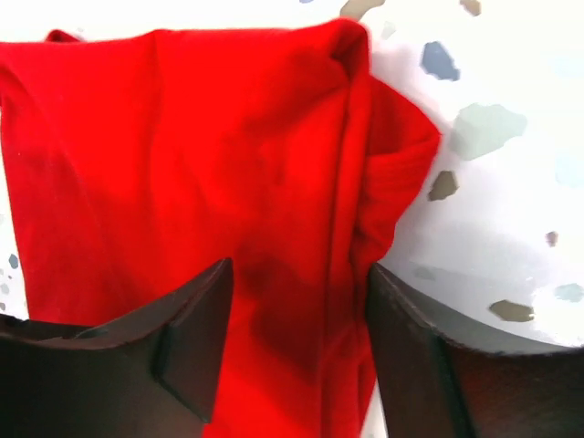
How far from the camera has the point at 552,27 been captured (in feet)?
0.35

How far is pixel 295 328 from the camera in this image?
0.14 m

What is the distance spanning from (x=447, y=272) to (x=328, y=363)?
5.8cm

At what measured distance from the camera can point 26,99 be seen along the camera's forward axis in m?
0.19

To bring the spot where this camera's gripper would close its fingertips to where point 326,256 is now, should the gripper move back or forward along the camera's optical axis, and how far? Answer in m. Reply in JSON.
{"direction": "back", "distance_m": 0.019}

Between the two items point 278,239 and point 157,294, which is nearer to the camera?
point 278,239

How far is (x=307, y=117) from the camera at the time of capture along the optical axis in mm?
127

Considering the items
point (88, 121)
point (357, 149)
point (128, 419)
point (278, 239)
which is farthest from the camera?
point (88, 121)

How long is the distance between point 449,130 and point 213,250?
0.11 meters

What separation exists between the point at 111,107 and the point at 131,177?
3.3 centimetres

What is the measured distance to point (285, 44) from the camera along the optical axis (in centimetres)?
11.8

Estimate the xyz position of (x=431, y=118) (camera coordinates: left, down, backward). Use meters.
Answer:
(-0.047, -0.038, -0.127)

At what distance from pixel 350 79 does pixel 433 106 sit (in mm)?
31

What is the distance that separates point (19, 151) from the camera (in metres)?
0.20

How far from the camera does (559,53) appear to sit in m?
0.11

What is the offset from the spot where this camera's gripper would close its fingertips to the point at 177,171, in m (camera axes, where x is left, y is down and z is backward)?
(0.052, -0.041, -0.007)

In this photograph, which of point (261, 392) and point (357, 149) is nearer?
point (357, 149)

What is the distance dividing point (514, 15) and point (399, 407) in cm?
12.0

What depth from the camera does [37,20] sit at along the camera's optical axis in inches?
8.13

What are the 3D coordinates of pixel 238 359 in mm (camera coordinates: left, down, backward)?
(26, 58, -156)

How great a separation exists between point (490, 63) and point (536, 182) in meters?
0.04

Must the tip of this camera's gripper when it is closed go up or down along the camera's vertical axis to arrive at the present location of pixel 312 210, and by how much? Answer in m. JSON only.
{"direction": "up", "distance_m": 0.023}

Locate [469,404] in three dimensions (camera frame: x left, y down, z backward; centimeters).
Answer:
(-2.8, 3.0, -5.9)

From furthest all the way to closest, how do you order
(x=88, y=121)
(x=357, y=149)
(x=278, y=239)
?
(x=88, y=121) → (x=278, y=239) → (x=357, y=149)

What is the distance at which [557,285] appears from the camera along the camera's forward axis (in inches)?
4.80

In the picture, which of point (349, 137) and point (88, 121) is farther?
point (88, 121)

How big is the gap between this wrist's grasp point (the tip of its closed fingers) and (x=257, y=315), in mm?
26
